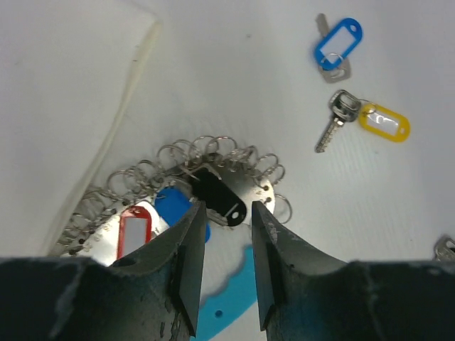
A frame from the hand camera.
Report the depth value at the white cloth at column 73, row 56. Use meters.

That's 0.171 m.

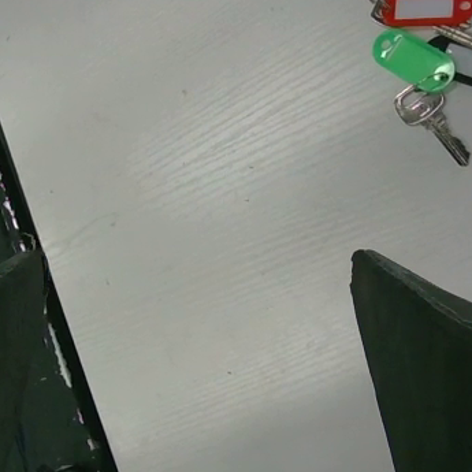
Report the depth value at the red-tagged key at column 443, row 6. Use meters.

That's 0.290 m.

